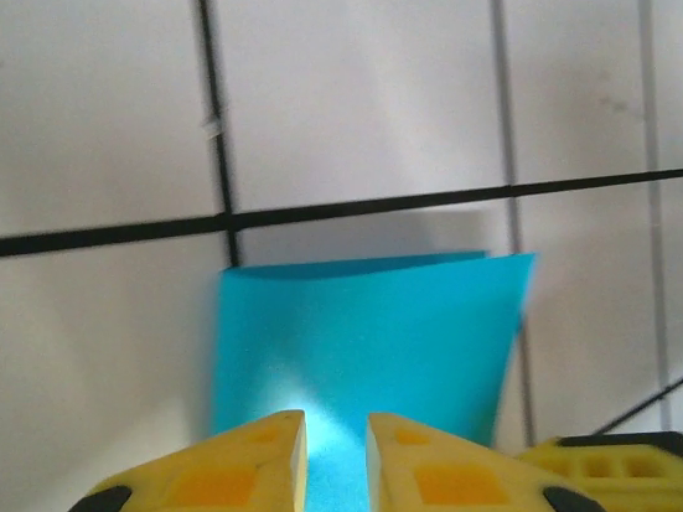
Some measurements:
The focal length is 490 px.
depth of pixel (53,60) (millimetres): 89
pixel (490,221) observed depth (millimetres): 159
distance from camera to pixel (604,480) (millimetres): 138
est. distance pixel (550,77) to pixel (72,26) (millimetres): 153
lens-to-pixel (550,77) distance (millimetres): 176
